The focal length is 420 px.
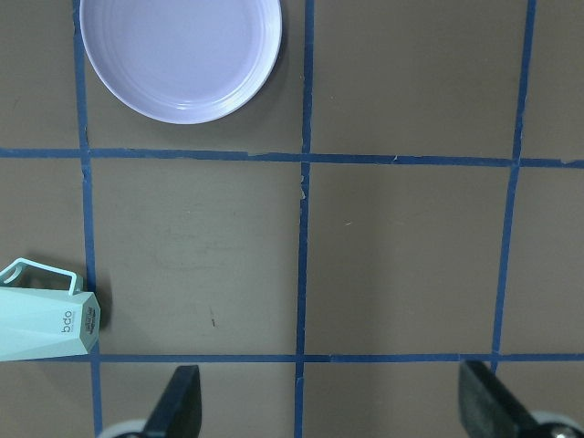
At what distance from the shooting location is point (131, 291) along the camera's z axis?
0.49 metres

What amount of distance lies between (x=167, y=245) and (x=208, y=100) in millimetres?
167

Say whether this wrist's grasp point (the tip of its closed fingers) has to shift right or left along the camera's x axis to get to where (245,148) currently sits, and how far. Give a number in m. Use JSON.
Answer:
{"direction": "left", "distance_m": 0.067}

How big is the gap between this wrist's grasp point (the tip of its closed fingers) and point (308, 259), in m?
0.33

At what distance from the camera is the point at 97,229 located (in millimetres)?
476

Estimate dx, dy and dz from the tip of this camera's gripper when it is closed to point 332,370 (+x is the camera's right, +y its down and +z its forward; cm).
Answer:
(3.4, 12.4, 35.4)

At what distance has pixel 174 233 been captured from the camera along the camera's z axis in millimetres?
480

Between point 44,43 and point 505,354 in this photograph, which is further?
point 505,354

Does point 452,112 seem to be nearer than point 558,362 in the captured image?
Yes

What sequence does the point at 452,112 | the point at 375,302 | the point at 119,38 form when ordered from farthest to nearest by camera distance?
the point at 375,302, the point at 452,112, the point at 119,38

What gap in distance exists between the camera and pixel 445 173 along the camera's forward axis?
1.588 ft

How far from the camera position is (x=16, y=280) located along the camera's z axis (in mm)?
479

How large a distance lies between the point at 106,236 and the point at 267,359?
235 millimetres

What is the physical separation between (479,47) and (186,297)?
0.43 metres

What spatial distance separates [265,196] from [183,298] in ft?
0.50

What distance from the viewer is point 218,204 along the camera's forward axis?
1.566 ft

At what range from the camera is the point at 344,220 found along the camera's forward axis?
0.49 m

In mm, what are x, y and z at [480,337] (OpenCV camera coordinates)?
(227, 143, 517)

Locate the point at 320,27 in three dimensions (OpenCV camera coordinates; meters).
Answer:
(0.028, -0.207, 0.454)

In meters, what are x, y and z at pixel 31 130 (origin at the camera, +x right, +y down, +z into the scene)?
(-0.284, -0.098, 0.456)

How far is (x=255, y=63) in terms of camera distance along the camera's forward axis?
44.5 cm

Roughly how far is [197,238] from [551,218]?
415 millimetres

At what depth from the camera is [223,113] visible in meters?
0.44

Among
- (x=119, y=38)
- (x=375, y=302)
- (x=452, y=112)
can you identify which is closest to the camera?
(x=119, y=38)

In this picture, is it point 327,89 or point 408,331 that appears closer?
point 327,89

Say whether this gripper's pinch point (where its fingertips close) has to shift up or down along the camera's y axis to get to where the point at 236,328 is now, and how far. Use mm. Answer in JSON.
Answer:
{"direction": "down", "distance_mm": 71}

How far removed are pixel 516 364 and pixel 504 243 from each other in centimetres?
15.7
